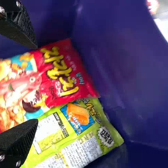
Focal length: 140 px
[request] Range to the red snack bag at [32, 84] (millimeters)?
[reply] 290 millimeters.
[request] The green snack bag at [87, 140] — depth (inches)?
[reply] 11.9 inches.
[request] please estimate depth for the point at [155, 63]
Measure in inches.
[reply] 7.5 inches.
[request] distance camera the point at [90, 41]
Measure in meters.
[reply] 0.300 meters.
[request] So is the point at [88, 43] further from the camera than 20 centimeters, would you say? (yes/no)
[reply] Yes.
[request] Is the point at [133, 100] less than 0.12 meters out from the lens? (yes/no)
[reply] No.
